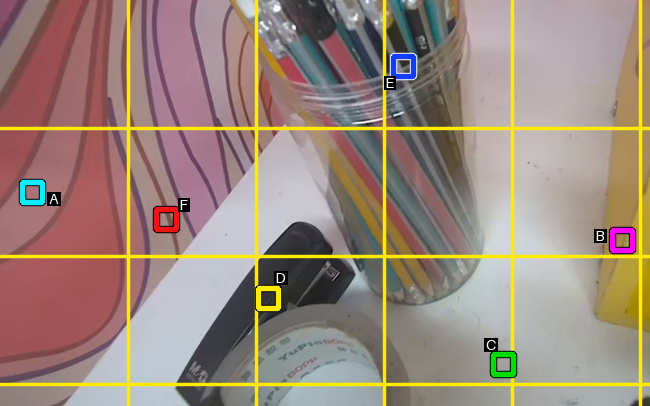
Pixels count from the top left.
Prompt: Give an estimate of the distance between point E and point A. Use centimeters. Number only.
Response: 25.9

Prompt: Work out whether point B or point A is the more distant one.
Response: point A

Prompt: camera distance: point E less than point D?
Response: yep

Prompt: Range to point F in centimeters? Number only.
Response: 37.1

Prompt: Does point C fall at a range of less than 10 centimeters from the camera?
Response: nope

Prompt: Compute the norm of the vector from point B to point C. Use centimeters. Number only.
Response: 9.0

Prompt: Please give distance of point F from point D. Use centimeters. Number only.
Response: 17.5

